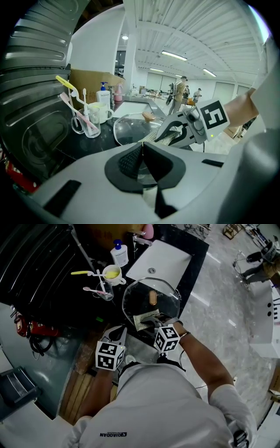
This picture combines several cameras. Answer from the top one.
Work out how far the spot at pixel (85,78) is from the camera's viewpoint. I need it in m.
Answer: approximately 0.480m
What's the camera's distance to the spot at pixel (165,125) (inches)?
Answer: approximately 7.2in
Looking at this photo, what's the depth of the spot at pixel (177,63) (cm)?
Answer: approximately 341.8cm
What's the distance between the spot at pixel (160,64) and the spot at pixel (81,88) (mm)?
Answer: approximately 5240mm
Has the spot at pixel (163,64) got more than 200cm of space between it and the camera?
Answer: yes
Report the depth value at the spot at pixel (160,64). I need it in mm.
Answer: approximately 4145mm
